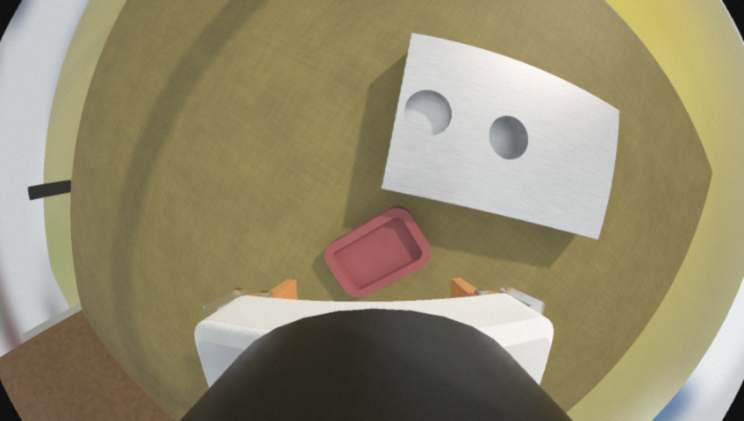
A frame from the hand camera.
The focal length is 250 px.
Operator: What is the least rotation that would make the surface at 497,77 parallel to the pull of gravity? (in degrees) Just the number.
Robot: 90
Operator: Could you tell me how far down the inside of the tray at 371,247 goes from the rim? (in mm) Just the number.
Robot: 8
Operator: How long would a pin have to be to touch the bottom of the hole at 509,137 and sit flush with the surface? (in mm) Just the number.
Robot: 25
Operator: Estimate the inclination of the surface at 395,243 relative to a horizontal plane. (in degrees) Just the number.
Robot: 0
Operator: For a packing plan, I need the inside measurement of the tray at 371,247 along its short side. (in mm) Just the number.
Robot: 44
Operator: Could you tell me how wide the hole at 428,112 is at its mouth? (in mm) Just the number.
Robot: 37
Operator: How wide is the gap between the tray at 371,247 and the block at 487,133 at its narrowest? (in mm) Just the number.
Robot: 15
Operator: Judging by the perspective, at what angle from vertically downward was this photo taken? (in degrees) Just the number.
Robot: 12
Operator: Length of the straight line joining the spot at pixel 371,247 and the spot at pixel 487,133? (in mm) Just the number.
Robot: 141
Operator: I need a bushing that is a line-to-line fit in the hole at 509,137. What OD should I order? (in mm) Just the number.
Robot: 36
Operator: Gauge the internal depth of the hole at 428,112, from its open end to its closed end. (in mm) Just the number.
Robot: 13
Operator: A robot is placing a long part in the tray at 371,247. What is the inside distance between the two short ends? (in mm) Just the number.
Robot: 75
